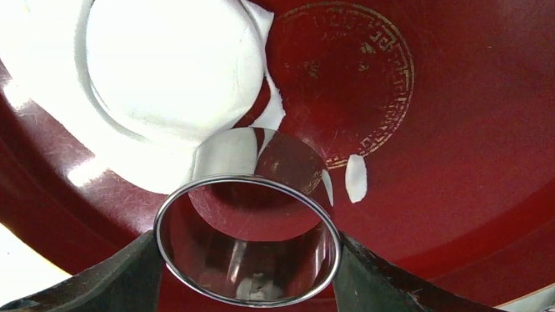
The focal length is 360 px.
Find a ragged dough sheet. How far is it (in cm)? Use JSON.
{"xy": [35, 69], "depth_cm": 12.9}
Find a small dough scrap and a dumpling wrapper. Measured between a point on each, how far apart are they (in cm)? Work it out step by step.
Small dough scrap: pixel (355, 177), depth: about 16.7 cm
Dumpling wrapper: pixel (173, 62), depth: about 12.7 cm
Difference across the image: about 8.6 cm
Depth difference = 16.7 - 12.7 = 4.0 cm
Distance = sqrt(difference across the image^2 + depth difference^2) = sqrt(8.6^2 + 4.0^2) = 9.5 cm
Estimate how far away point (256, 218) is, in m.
0.178
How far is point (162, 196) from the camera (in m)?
0.179
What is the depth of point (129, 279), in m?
0.102
